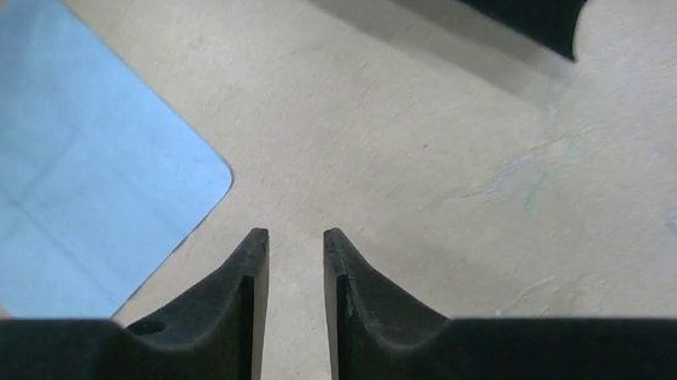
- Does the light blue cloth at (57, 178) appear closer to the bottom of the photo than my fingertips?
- No.
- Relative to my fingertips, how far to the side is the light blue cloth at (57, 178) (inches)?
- For the light blue cloth at (57, 178): 4.5 in left.
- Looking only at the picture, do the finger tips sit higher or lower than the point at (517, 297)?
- The finger tips are higher in the picture.
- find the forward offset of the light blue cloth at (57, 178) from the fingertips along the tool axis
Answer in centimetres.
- Close to 6.4 cm.
